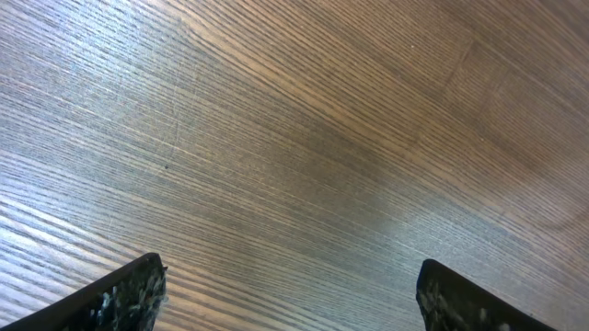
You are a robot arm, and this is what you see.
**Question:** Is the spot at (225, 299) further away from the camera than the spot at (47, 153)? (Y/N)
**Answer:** Y

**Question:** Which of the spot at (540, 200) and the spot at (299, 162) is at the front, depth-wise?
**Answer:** the spot at (299, 162)

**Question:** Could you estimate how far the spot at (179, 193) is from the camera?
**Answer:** 17.6 centimetres

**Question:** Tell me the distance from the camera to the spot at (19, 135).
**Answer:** 15.3 centimetres

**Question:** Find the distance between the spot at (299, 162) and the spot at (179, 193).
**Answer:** 7.4 centimetres

